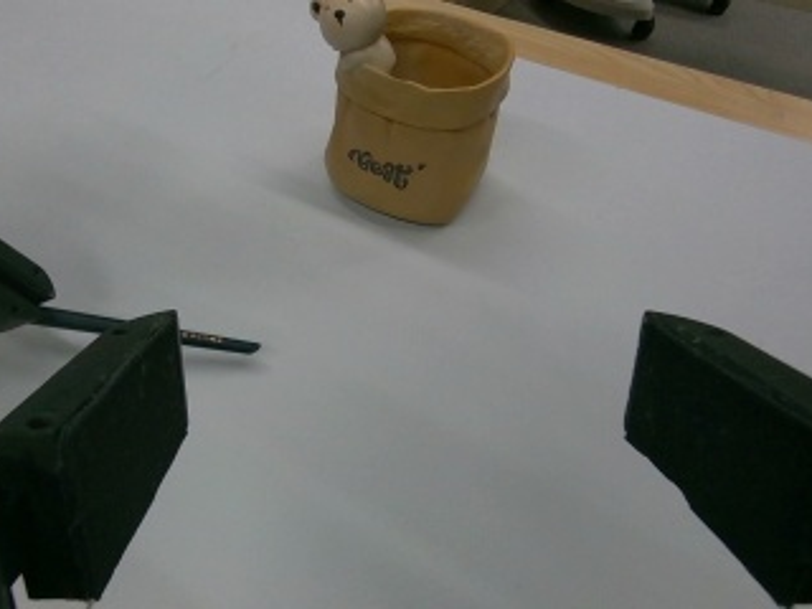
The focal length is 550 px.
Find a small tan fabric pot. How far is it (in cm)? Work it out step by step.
Pixel: (414, 112)
Edge pixels: (339, 92), (490, 135)
Size in pixels = √((490 − 339)² + (135 − 92)²) = 157 px
True size ≈ 7.0 cm
Distance = focal length × true size ÷ size in pixels = 550 × 7.0 ÷ 157 = 24.5 cm
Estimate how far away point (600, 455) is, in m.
0.20
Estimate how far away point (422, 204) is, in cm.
26.4
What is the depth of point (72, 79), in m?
0.36
